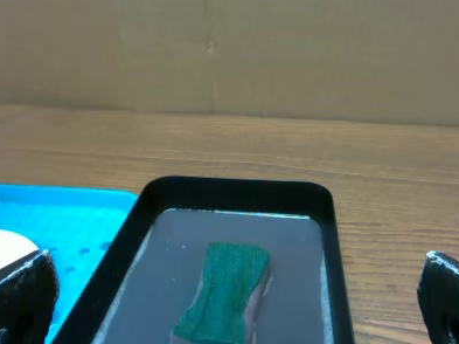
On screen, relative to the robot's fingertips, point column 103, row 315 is lower.
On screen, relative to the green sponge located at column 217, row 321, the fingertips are higher.
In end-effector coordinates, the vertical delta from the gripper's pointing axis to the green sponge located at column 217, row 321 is 158 mm down.
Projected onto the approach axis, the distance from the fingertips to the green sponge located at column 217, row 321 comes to 113 mm.
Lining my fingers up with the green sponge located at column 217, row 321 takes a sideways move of 13 mm to the left.
